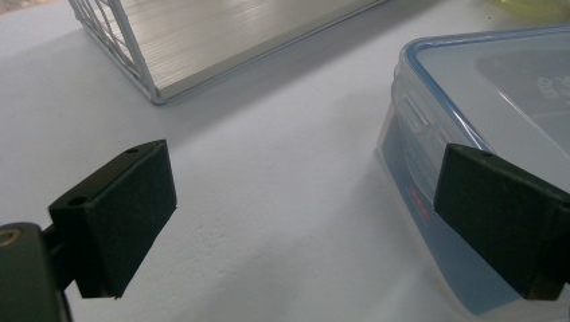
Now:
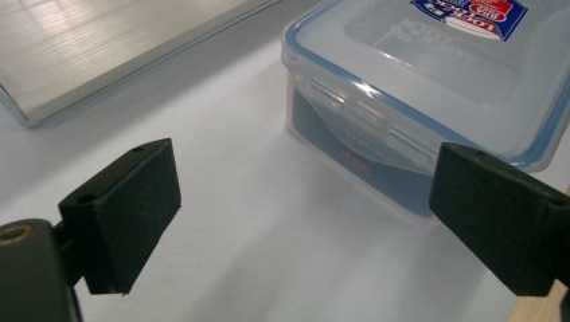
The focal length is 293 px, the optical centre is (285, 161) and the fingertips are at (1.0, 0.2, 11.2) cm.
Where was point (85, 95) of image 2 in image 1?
[205, 80]
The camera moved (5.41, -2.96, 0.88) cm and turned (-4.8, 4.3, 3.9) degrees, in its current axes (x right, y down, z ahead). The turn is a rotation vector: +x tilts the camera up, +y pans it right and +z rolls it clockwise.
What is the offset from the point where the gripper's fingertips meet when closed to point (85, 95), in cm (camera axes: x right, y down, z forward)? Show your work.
Same point in image 1: (205, 80)
Lens distortion: small
Without the rotation = (205, 80) rotated by (4.8, -4.3, -3.9) degrees = (172, 57)
Disparity in x = 172 - 85 = 87 px
Pixels from centre = 172 - 285 = -113 px
Depth = (focal length * move right - pixels from centre * move ahead) / disparity = (293 * 5.41 - (-113) * 0.88) / 87 = (1585.13 - (-99.44)) / 87 = 1684.57 / 87 = 19.4 cm
Right of the camera ≈ -13.4 cm
Down from the camera ≈ -4.4 cm
From the fingertips = (right, down, depth) - fingertips = (-13.4, -4.4, 19.4) - (1.0, 0.2, 11.2) = (-14.4, -4.6, 8.2) cm
Between the fingers? no
